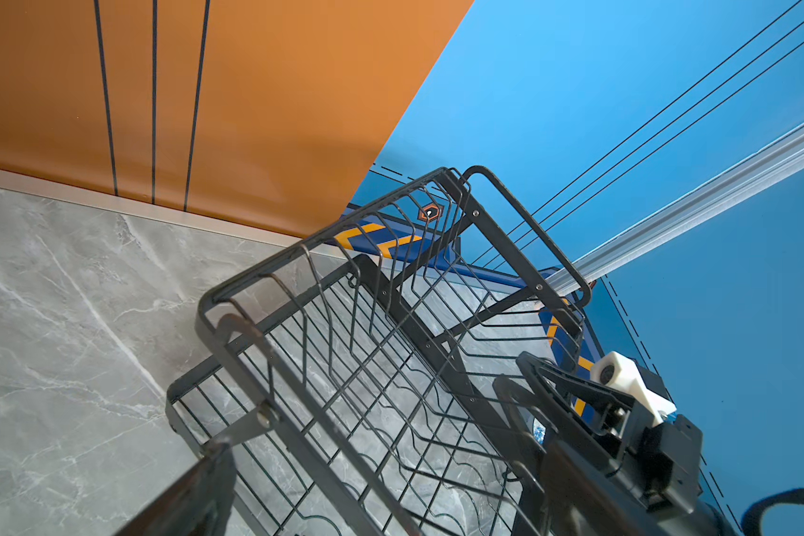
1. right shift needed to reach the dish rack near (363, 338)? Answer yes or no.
no
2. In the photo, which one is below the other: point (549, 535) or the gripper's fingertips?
point (549, 535)
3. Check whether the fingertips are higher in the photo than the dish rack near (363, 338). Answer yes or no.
no
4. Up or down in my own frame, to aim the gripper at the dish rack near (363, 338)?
down
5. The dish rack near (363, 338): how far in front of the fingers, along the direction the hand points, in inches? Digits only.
12.8
